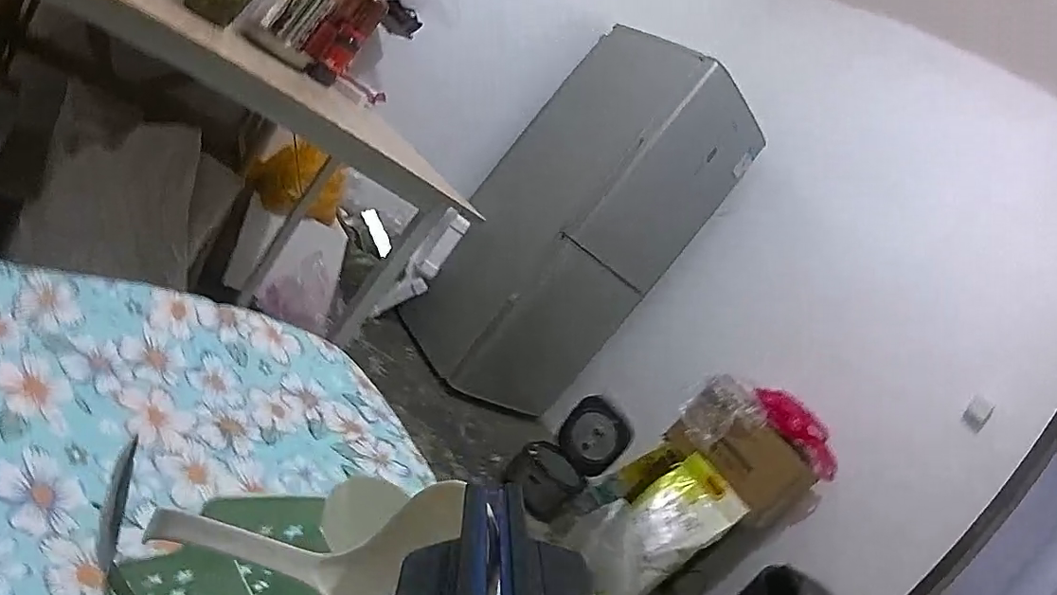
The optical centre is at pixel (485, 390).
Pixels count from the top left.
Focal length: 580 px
Query: Find the rice cooker in the camera frame (x right, y down, z forward) and report its coordinates in mm.
Result: (326, 246, 2025)
